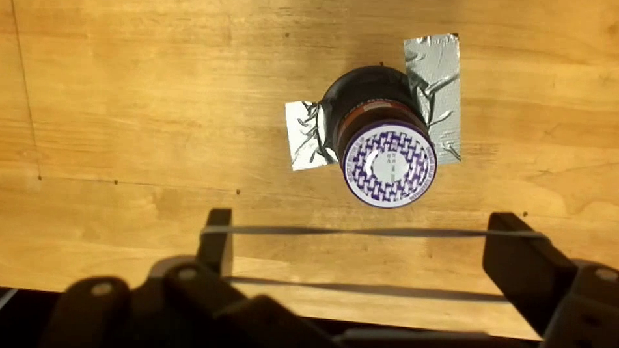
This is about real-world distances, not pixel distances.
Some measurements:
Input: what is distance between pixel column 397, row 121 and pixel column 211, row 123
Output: 0.220 metres
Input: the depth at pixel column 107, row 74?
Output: 0.465 metres
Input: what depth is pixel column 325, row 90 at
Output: 0.464 metres
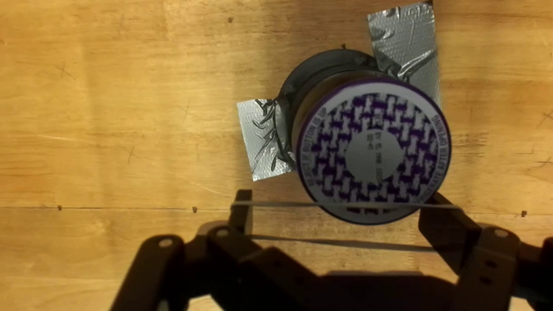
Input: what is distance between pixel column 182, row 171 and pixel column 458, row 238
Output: 0.230 metres
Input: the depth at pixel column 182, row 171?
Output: 0.291 metres
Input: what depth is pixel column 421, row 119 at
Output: 0.127 metres
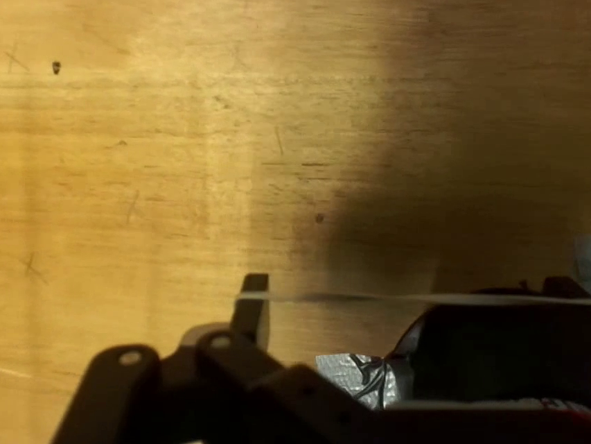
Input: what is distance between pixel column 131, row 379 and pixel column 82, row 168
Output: 0.176 metres
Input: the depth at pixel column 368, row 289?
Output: 0.231 metres
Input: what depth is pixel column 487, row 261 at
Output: 0.218 metres
